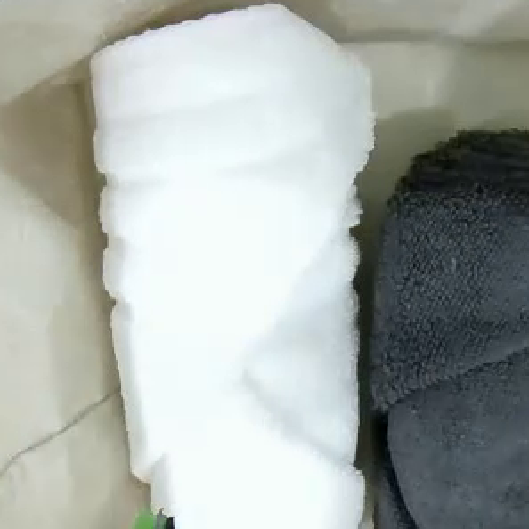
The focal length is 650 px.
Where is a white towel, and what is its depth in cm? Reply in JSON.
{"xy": [234, 424], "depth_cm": 19.0}
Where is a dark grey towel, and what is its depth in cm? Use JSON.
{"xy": [483, 405], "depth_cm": 19.8}
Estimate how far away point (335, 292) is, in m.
0.196
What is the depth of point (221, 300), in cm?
17.5
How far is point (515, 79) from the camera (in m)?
0.214
